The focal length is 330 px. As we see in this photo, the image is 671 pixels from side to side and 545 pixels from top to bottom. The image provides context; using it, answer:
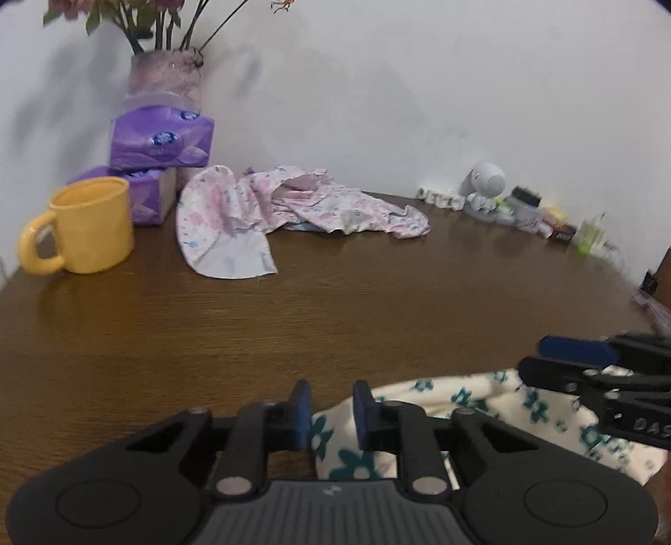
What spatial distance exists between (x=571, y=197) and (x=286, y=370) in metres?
1.060

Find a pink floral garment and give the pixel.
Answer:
(298, 210)

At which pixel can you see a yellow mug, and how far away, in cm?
(83, 228), 25.8 cm

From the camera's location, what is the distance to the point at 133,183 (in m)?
0.341

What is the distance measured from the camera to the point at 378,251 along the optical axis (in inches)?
17.21

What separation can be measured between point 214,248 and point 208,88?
0.378 metres

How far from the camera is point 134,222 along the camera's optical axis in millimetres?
369

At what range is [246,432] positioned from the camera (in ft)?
0.258

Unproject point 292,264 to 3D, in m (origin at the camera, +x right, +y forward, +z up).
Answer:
(-0.047, 0.366, 0.009)

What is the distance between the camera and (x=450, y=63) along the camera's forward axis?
0.587 metres

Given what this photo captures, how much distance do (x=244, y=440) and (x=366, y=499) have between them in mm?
37

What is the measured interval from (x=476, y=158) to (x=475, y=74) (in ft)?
0.685

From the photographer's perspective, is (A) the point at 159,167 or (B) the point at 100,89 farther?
(B) the point at 100,89

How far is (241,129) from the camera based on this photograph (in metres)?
0.578

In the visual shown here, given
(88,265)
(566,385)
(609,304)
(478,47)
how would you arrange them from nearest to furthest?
(566,385), (88,265), (609,304), (478,47)

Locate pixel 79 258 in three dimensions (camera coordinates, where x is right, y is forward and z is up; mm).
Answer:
(-261, 267, 23)

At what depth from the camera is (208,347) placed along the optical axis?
0.776ft

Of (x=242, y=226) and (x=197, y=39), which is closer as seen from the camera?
(x=242, y=226)

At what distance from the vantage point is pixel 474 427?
78 millimetres
